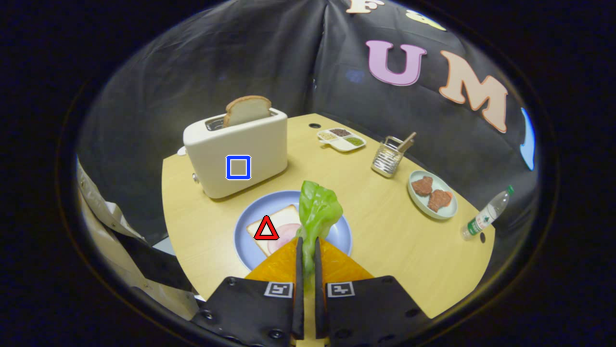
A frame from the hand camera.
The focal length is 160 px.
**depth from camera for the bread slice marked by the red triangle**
25 centimeters

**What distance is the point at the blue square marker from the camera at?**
29 centimeters

